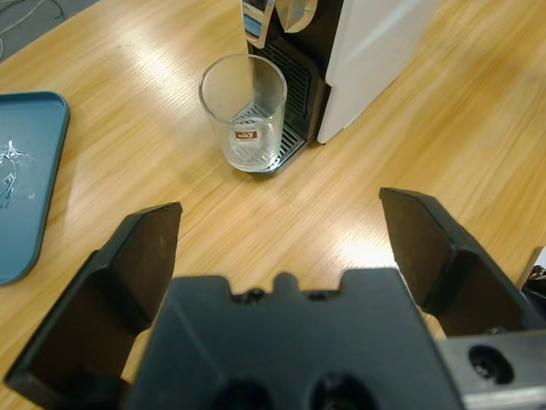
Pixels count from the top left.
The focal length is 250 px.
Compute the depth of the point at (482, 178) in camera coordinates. about 12.5 in
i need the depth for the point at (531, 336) about 1.9 in
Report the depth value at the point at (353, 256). about 11.1 in
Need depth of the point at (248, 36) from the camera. about 7.2 in
